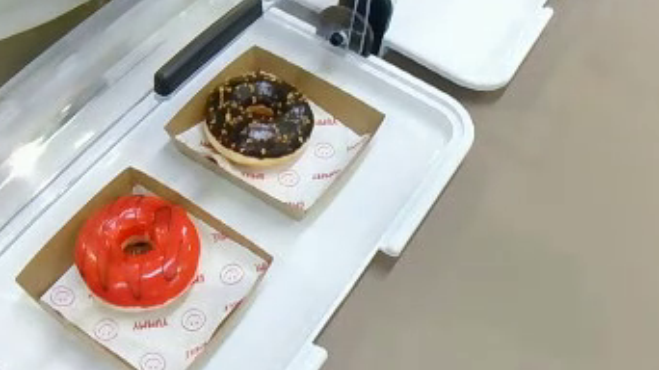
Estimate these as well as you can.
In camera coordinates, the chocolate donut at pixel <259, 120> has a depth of 0.574 meters.
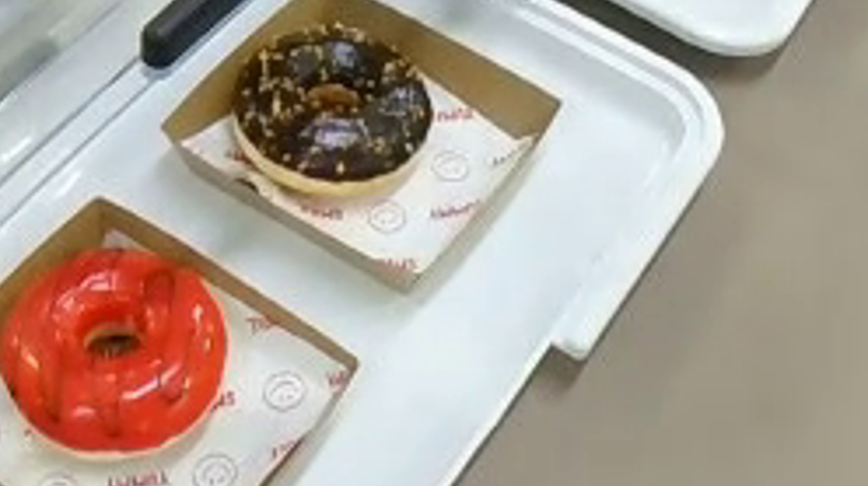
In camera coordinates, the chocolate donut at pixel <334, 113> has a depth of 0.575 meters.
